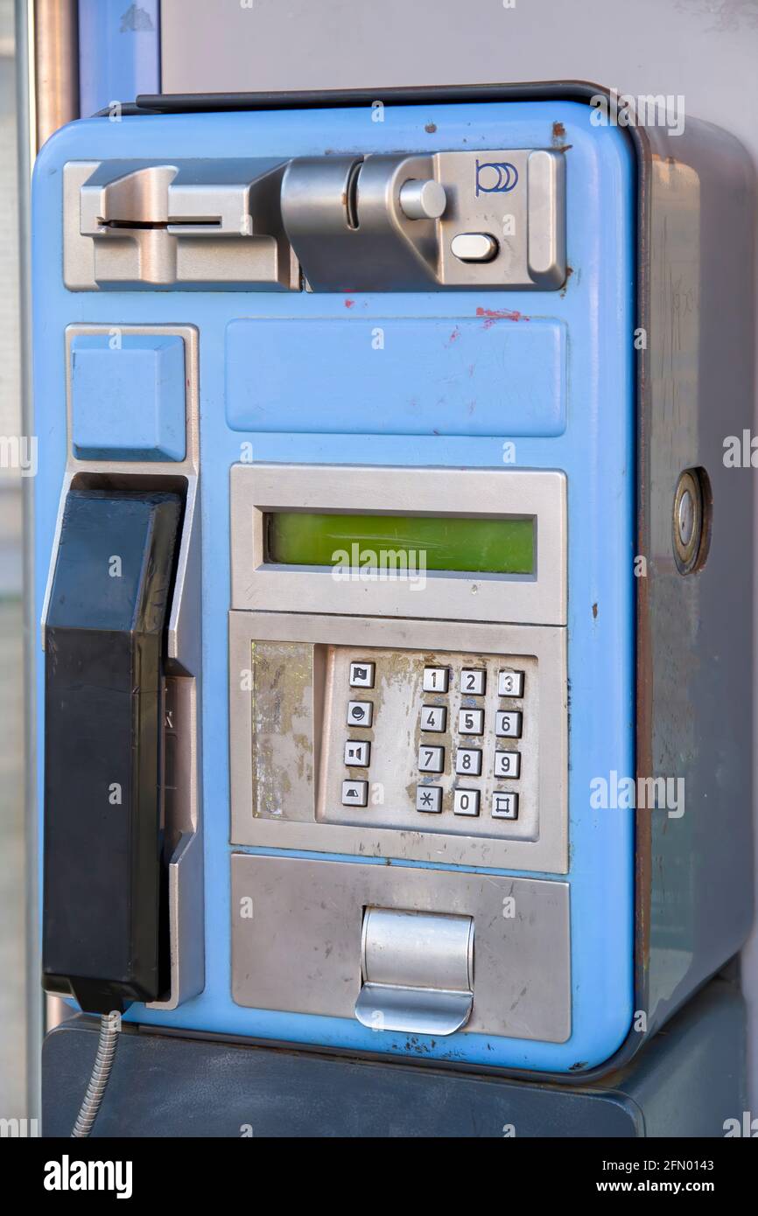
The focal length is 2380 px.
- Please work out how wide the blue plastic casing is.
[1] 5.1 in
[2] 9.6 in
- 2
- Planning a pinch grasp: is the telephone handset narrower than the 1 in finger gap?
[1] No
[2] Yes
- 1
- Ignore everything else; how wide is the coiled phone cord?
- 0.3 in
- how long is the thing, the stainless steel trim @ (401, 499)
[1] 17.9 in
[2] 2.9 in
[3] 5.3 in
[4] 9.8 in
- 3
